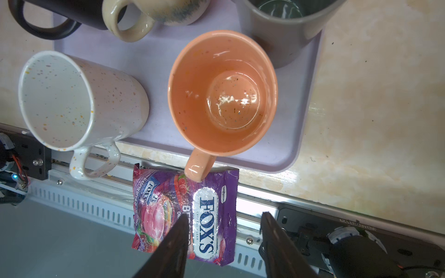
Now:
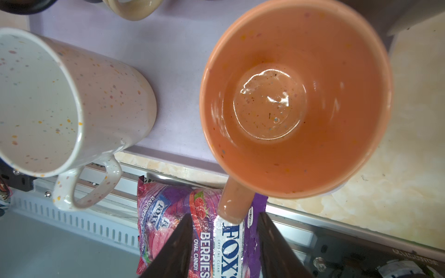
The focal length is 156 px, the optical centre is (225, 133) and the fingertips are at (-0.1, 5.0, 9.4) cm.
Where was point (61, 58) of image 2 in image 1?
[81, 69]
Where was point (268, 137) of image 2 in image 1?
[234, 127]
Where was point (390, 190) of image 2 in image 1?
[333, 169]
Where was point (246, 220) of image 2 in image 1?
[219, 196]
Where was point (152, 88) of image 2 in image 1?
[145, 91]
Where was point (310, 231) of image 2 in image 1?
[274, 207]
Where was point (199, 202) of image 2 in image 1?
[182, 181]
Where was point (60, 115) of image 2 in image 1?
[75, 112]
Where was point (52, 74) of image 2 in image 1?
[71, 81]
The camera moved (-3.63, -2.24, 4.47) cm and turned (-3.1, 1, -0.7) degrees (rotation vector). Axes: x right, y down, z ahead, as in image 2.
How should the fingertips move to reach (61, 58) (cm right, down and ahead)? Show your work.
Same point in image 1: (81, 69)
Lens distortion: small
With the camera's turn undone = (81, 69) rotated by (3.1, -1, 0.7) degrees = (73, 56)
Disparity in x = 73 - 61 = 12 px
Pixels from centre = 73 - 225 = -152 px
Depth = (focal length × move right - pixels from centre × move ahead) / disparity = (156 × (-3.63) - (-152) × 4.47) / 12 = (-566.28 - (-679.44)) / 12 = 113.16 / 12 = 9.4 cm
Right of the camera ≈ -9.9 cm
Down from the camera ≈ -4.2 cm
Offset = (right, down, depth) - fingertips = (-9.9, -4.2, 9.4) - (-0.1, 5.0, 9.4) = (-9.8, -9.2, 0.0) cm
Between the fingers? no
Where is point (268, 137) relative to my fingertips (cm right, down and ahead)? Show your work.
Same point in image 1: (234, 127)
Lens distortion: small
With the camera's turn undone = (234, 127) rotated by (3.1, -1, 0.7) degrees = (231, 119)
Disparity in x = 231 - 268 = -37 px
Pixels from centre = 231 - 225 = 6 px
Depth = (focal length × move right - pixels from centre × move ahead) / disparity = (156 × (-3.63) - 6 × 4.47) / (-37) = (-566.28 - 26.82) / (-37) = -593.1 / (-37) = 16.0 cm
Right of the camera = (x - centre x) × depth / focal length = (268 - 225) × 16.0 / 156 = 4.4 cm
Down from the camera = (y - centre y) × depth / focal length = (137 - 133) × 16.0 / 156 = 0.4 cm
Offset = (right, down, depth) - fingertips = (4.4, 0.4, 16.0) - (-0.1, 5.0, 9.4) = (4.5, -4.6, 6.6) cm
Between the fingers? no
